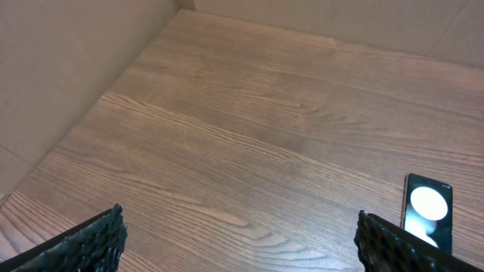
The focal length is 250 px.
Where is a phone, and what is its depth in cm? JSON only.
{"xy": [427, 195], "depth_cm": 42.4}
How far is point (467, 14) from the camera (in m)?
0.514
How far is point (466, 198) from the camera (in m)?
0.421
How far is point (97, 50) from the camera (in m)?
0.586
